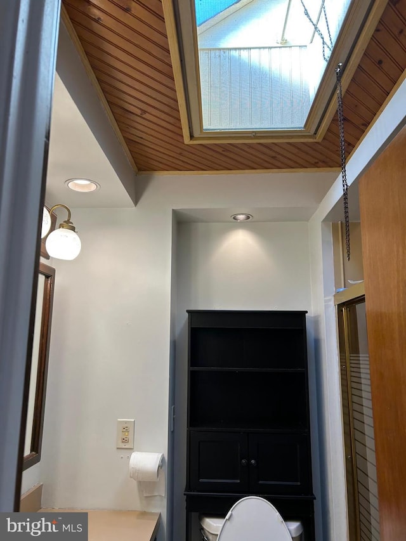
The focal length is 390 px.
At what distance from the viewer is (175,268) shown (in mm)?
2463

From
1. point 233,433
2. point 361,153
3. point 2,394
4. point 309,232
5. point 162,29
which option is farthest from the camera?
point 309,232

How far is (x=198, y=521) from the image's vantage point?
7.23 ft

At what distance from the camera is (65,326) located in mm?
2217

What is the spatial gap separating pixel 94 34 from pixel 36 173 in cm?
127

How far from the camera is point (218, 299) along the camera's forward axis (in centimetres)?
248

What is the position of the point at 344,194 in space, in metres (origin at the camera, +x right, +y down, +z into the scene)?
(0.56, -0.30, 1.54)

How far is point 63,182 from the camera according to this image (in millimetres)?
1938

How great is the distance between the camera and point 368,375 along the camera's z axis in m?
1.59

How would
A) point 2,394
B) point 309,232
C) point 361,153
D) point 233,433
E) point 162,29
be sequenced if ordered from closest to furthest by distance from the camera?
point 2,394 < point 162,29 < point 361,153 < point 233,433 < point 309,232

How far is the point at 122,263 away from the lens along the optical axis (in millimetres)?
2268

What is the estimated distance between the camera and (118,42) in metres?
1.33

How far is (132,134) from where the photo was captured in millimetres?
1922

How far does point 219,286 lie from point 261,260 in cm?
32

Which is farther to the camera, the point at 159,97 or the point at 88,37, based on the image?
the point at 159,97

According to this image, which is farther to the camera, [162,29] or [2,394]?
[162,29]

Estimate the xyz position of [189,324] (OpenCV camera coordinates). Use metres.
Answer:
(-0.08, 0.31, 2.23)

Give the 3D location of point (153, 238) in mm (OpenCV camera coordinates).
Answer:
(-294, -187, 2285)

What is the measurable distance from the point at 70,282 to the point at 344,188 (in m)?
1.58

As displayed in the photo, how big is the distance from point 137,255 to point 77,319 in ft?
1.65

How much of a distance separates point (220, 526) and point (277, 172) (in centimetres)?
194

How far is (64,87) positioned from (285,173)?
142cm

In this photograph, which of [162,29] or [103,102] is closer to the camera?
[162,29]
